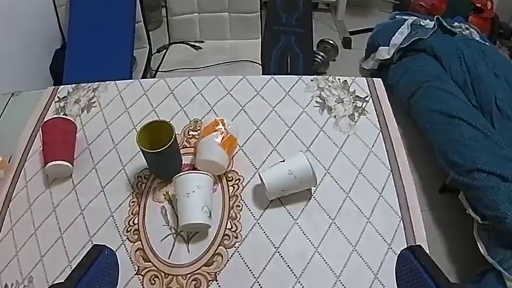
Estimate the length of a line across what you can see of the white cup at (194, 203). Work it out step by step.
Real size: about 6.3 cm
Opposite edges: (174, 203), (211, 203)
Size in the image = 211 - 174 = 37 px
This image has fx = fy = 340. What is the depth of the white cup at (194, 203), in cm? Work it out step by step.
Depth = focal length * real size / size in the image = 340 * 6.3 / 37 = 57.9 cm
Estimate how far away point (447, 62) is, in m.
1.47
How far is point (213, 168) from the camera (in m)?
0.62
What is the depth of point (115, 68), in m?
1.20
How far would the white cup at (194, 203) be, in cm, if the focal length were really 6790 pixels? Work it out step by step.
Depth = focal length * real size / size in the image = 6790 * 6.3 / 37 = 1156.1 cm
